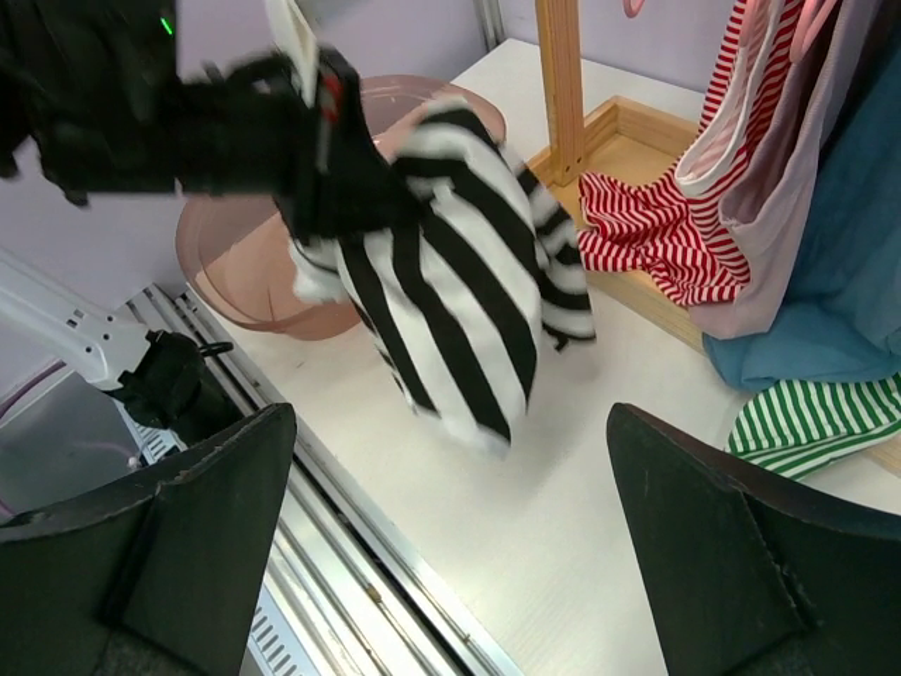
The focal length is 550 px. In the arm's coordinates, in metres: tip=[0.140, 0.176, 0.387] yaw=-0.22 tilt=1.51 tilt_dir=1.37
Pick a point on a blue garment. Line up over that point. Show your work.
Blue garment: at (836, 327)
Spot straight below the gripper: (572, 635)
Offset right in the image ≈ 0.245 m
Offset up in the image ≈ 0.197 m
Image right, in the arm's axes = (cos(yaw), sin(yaw)) = (cos(-0.22), sin(-0.22)) = (0.976, -0.218)
Image up, in the arm's axes = (-sin(yaw), cos(yaw)) = (0.218, 0.976)
Move = offset right * image right + offset up * image up = 0.245 * (0.976, -0.218) + 0.197 * (0.218, 0.976) = (0.282, 0.139) m
New position = tip + move = (0.140, 0.176) + (0.282, 0.139) = (0.422, 0.315) m
Length of the move = sqrt(0.282^2 + 0.139^2) = 0.314 m
Already lined up (within 0.02 m)? 0.314 >= 0.02, so no
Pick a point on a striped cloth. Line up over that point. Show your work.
Striped cloth: at (455, 295)
Spot straight below the gripper: (572, 635)
Offset right in the image ≈ -0.031 m
Offset up in the image ≈ 0.159 m
Image right, in the arm's axes = (cos(yaw), sin(yaw)) = (cos(-0.22), sin(-0.22)) = (0.976, -0.218)
Image up, in the arm's axes = (-sin(yaw), cos(yaw)) = (0.218, 0.976)
Move = offset right * image right + offset up * image up = -0.031 * (0.976, -0.218) + 0.159 * (0.218, 0.976) = (0.004, 0.162) m
New position = tip + move = (0.140, 0.176) + (0.004, 0.162) = (0.144, 0.338) m
Length of the move = sqrt(0.004^2 + 0.162^2) = 0.162 m
Already lined up (within 0.02 m)? 0.162 >= 0.02, so no
